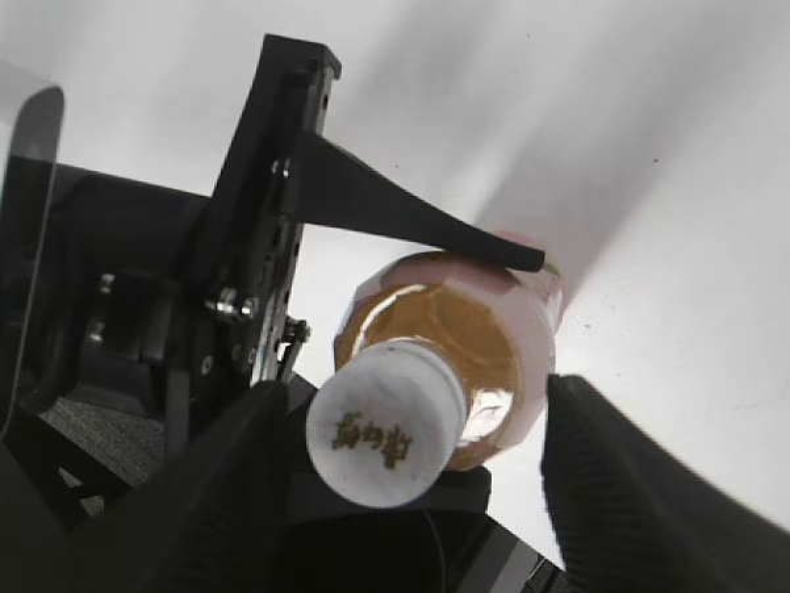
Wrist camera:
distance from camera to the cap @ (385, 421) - 12.3 cm
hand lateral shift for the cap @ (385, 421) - left 0.6 cm
